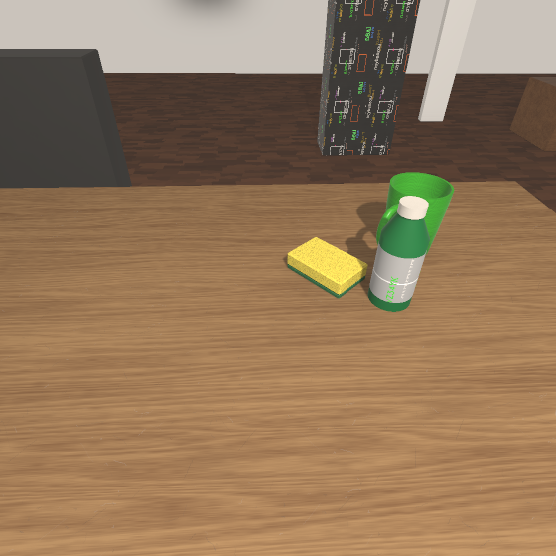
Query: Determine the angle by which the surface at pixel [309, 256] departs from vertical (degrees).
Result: 90 deg.
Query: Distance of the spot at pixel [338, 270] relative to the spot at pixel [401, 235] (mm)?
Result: 105 mm.
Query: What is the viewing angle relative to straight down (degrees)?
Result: 51 deg.
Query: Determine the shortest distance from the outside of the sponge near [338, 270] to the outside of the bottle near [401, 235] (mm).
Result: 16 mm.
